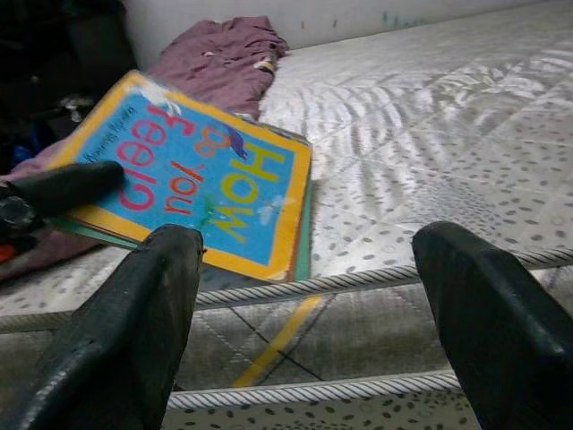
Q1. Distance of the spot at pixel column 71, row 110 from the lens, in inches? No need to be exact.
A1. It's roughly 47 inches from the lens.

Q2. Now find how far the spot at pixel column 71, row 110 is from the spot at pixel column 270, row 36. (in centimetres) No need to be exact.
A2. 70 centimetres

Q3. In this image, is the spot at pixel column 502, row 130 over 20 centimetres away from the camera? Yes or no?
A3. Yes

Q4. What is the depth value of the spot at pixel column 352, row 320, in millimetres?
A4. The depth is 244 millimetres.

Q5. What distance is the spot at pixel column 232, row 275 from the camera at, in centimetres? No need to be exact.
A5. It's roughly 28 centimetres from the lens.

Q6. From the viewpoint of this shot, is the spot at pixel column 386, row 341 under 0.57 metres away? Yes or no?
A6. Yes

